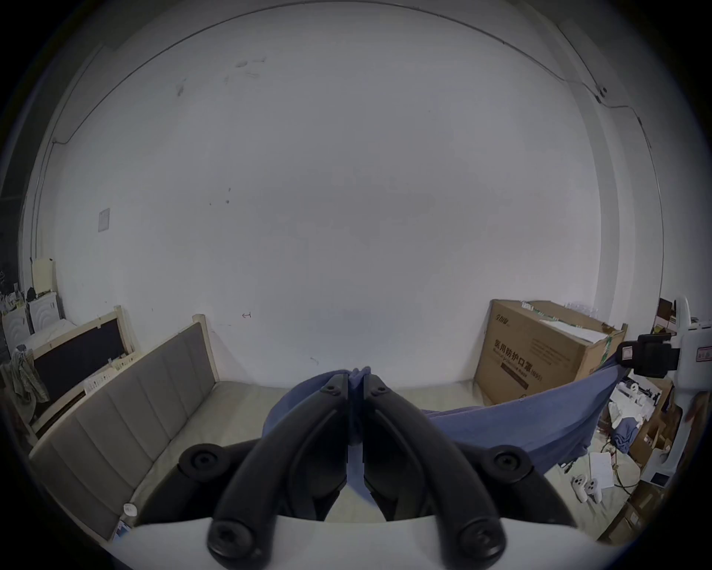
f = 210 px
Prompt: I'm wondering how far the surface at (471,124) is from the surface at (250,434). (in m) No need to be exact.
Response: Somewhere around 1.76 metres.

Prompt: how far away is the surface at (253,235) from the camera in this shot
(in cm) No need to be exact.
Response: The depth is 86 centimetres.

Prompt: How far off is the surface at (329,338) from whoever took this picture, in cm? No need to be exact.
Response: Roughly 97 centimetres.

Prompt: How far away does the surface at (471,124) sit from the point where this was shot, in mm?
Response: The depth is 767 millimetres.

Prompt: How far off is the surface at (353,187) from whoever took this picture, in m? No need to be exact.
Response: It's 0.84 metres away.

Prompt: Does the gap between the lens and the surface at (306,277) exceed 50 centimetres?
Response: yes

